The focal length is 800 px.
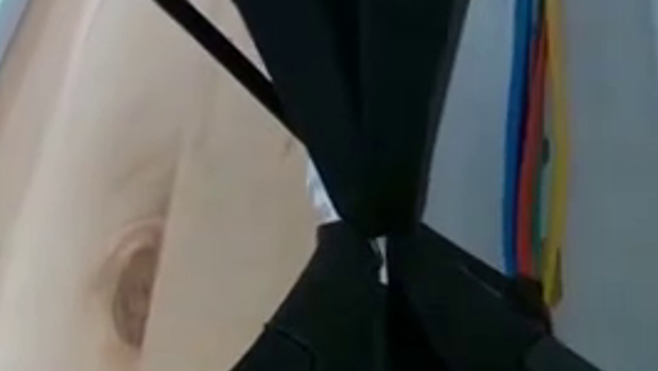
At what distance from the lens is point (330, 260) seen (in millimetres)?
96

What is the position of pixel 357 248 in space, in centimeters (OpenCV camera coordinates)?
(0.3, 0.8, 9.9)

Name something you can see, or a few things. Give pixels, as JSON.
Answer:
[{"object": "cables", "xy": [533, 55]}]

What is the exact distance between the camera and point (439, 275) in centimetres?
9.1

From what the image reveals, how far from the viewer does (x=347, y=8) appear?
0.091 meters

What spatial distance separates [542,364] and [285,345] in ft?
0.074

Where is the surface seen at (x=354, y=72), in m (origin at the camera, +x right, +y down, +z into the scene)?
(0.003, -0.013, 0.094)

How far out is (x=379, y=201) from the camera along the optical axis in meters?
0.100

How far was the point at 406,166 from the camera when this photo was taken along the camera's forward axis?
0.098 meters

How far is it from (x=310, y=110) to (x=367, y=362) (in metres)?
0.035

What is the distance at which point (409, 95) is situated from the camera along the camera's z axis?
0.094m

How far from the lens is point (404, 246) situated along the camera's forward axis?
0.100m

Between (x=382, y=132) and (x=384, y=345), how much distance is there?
0.093 feet

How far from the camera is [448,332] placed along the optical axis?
7.7cm
